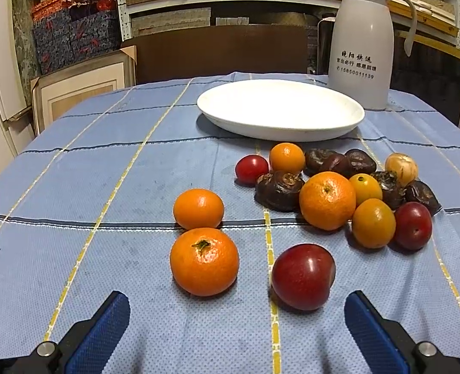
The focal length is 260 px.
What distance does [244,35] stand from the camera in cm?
110.9

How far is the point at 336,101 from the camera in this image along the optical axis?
0.43m

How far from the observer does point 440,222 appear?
20.3cm

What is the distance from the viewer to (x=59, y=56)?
115.0 cm

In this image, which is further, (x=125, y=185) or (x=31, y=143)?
(x=31, y=143)

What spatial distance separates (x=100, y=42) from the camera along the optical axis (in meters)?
1.14

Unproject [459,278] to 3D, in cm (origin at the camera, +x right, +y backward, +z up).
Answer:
(19.5, -14.8, -6.9)

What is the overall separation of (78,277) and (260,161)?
7.61 inches

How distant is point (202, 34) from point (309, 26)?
0.54 meters

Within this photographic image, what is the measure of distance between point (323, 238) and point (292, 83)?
1.258ft

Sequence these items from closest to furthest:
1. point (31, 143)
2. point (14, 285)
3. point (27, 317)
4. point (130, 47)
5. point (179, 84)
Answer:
1. point (27, 317)
2. point (14, 285)
3. point (31, 143)
4. point (179, 84)
5. point (130, 47)

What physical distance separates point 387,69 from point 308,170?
0.36 m

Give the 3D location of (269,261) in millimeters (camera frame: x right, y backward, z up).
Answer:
(29, -185, -54)

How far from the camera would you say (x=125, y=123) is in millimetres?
437

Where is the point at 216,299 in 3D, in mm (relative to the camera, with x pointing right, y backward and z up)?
(-9, -161, -73)

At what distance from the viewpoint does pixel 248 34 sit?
1108mm

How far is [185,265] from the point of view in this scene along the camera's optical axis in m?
0.15

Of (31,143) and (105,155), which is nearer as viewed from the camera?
(105,155)

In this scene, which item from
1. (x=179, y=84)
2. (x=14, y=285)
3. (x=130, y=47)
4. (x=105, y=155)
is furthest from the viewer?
(x=130, y=47)

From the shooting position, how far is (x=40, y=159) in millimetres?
361

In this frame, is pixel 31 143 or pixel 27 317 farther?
pixel 31 143

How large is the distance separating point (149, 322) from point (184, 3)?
1.33m

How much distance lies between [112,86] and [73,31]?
48.5 centimetres
